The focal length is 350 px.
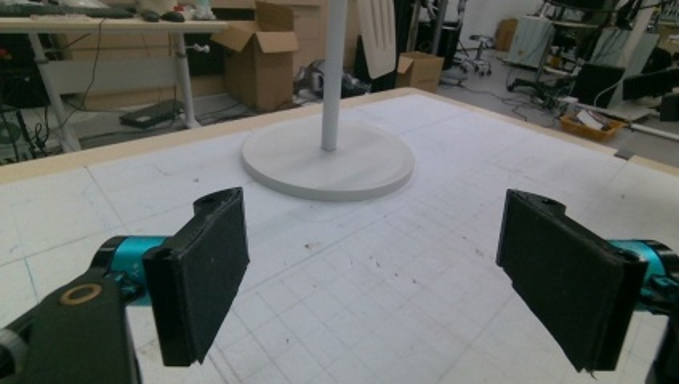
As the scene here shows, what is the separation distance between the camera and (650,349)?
0.748 ft

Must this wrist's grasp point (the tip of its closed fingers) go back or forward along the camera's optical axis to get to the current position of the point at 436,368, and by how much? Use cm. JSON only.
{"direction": "forward", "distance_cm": 9.2}

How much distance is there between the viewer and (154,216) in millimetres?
308

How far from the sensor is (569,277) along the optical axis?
7.4 centimetres

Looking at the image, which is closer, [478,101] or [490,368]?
[490,368]

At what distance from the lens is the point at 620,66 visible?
3.00 meters

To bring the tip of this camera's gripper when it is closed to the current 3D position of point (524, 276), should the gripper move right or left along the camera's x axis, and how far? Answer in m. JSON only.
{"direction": "right", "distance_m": 0.039}

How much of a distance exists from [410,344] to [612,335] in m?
0.17

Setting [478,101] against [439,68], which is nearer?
[439,68]

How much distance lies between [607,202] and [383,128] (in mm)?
299

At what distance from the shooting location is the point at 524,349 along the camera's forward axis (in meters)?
0.22

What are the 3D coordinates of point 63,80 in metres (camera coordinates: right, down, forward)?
(-1.302, -0.524, 1.623)

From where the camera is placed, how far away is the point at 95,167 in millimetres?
374

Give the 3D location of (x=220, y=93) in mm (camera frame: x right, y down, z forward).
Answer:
(-936, -771, 2713)

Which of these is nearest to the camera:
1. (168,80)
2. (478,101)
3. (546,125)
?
(168,80)

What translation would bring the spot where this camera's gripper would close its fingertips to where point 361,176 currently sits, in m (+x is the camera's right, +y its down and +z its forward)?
(0.013, -0.024, 0.263)

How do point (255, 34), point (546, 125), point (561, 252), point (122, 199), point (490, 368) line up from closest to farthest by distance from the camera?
point (561, 252)
point (490, 368)
point (122, 199)
point (255, 34)
point (546, 125)

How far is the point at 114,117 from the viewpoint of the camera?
2196 mm

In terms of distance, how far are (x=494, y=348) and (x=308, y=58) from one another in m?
3.15

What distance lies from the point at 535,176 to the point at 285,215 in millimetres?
319

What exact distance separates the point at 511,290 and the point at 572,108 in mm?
3269

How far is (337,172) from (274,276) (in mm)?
156

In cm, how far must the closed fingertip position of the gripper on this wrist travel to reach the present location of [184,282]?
6.2

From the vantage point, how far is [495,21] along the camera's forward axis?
4.35 meters

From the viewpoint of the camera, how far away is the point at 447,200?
1.210 feet

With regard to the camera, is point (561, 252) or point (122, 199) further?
point (122, 199)

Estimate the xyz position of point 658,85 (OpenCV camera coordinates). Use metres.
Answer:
(0.330, -0.110, 0.357)
